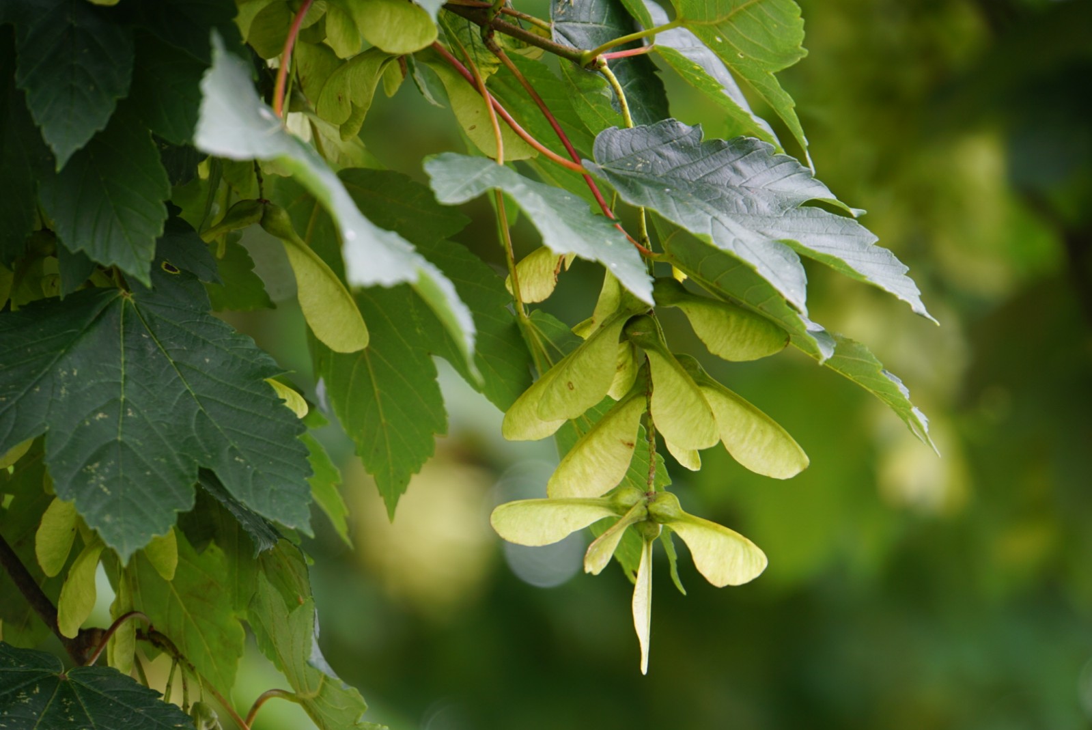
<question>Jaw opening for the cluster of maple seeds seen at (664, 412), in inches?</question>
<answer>To fit around the cluster of maple seeds seen at (664, 412), the fingers should spread 2.5 inches.</answer>
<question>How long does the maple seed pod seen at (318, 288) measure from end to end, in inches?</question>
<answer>Judging from the image, the maple seed pod seen at (318, 288) is about 1.5 inches long.</answer>
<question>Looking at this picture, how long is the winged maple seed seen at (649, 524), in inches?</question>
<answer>The actual length of the winged maple seed seen at (649, 524) is close to 2.4 inches.</answer>
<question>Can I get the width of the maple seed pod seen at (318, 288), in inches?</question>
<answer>The span of the maple seed pod seen at (318, 288) from edge to edge is 0.4 inches.</answer>
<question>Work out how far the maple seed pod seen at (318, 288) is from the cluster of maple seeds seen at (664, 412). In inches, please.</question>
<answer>The 3D distance between the maple seed pod seen at (318, 288) and the cluster of maple seeds seen at (664, 412) comes to 3.2 inches.</answer>
